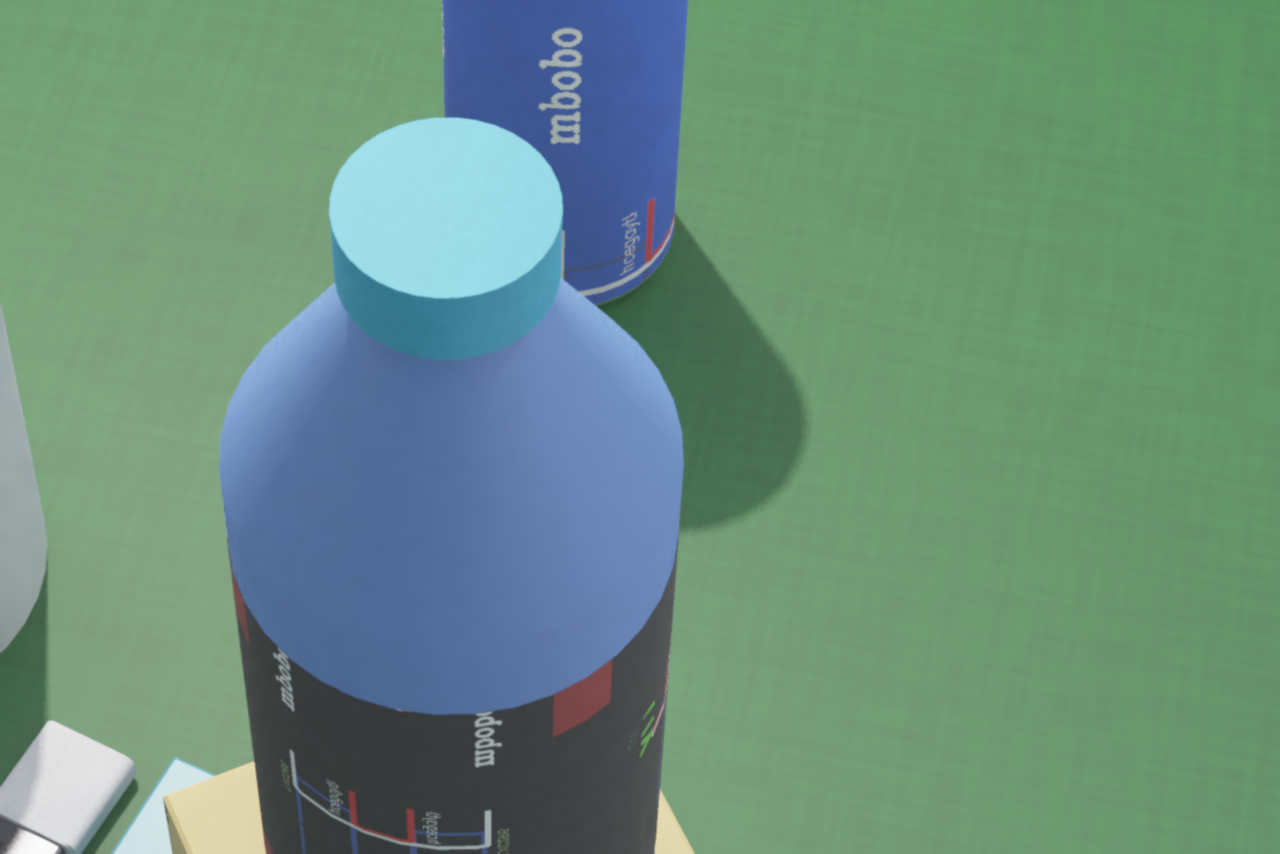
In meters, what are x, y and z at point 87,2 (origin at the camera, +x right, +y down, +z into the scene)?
(-0.136, -0.105, 0.827)

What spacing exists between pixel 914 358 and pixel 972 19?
10.7cm

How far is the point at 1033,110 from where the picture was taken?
81.6 cm

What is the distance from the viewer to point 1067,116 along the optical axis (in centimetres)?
81.5

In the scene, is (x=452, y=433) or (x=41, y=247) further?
(x=41, y=247)

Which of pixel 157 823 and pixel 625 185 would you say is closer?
pixel 157 823

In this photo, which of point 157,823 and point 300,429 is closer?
point 300,429

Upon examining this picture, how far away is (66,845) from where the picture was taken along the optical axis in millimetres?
683

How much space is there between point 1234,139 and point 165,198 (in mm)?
257

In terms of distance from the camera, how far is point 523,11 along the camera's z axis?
69.1 centimetres

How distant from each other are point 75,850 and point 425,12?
0.806 feet

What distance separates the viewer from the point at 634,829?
532 mm

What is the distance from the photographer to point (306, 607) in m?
0.460

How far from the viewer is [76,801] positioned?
688mm

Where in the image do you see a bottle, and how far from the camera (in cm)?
(453, 527), 45.0 cm

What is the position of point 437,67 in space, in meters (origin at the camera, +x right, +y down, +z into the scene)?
(-0.049, -0.088, 0.818)

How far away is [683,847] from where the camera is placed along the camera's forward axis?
58.2 cm

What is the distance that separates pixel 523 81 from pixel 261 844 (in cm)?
19.8
